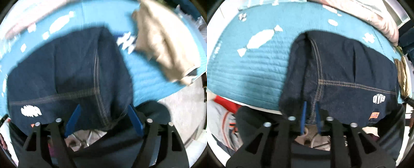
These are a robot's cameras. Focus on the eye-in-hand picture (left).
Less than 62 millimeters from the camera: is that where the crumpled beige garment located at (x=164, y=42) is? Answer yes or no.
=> No
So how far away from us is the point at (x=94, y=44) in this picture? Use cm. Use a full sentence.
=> From the lens, the point at (x=94, y=44) is about 18 centimeters away.
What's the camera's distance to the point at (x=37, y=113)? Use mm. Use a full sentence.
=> Relative to the camera, the point at (x=37, y=113) sits at a depth of 163 millimeters.
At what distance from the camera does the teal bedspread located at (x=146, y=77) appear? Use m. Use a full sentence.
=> From where the picture was taken, the teal bedspread located at (x=146, y=77) is about 0.18 meters away.
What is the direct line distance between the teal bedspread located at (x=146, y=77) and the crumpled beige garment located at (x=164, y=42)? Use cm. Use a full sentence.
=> A straight line from the teal bedspread located at (x=146, y=77) to the crumpled beige garment located at (x=164, y=42) would be 10 centimeters long.
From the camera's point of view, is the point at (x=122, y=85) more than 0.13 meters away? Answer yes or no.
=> Yes
